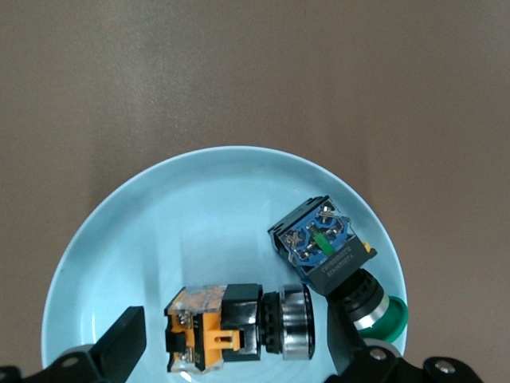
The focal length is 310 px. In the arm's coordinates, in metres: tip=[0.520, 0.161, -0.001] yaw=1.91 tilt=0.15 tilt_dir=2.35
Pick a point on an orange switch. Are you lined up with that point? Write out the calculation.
Orange switch: at (238, 325)
Spot straight below the gripper: (238, 311)
Gap right in the picture ~ -0.002 m
Gap up in the picture ~ 0.007 m (measured in the arm's xy plane; from this camera angle, the point appears below the landing spot)
Picture right, in the arm's axes = (cos(yaw), sin(yaw)) = (cos(1.91), sin(1.91)) = (-0.333, 0.943)
Picture up, in the arm's axes = (-sin(yaw), cos(yaw)) = (-0.943, -0.333)
Move = gap right * picture right + gap up * picture up = -0.002 * (-0.333, 0.943) + 0.007 * (-0.943, -0.333) = (-0.006, -0.004) m
Target = tip + move = (0.520, 0.161) + (-0.006, -0.004) = (0.514, 0.157) m
Length of the move = sqrt((-0.006)**2 + (-0.004)**2) = 0.007 m
Lined up (within 0.02 m)? 0.007 < 0.02, so yes
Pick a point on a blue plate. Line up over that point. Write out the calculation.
Blue plate: at (143, 239)
Spot straight below the gripper: (238, 311)
Gap right in the picture ~ -0.049 m
Gap up in the picture ~ 0.039 m
Picture right, in the arm's axes = (cos(yaw), sin(yaw)) = (cos(1.91), sin(1.91)) = (-0.333, 0.943)
Picture up, in the arm's axes = (-sin(yaw), cos(yaw)) = (-0.943, -0.333)
Move = gap right * picture right + gap up * picture up = -0.049 * (-0.333, 0.943) + 0.039 * (-0.943, -0.333) = (-0.020, -0.059) m
Target = tip + move = (0.520, 0.161) + (-0.020, -0.059) = (0.500, 0.102) m
Length of the move = sqrt((-0.020)**2 + (-0.059)**2) = 0.062 m
Lined up to begin with (within 0.02 m)? 0.062 >= 0.02, so no
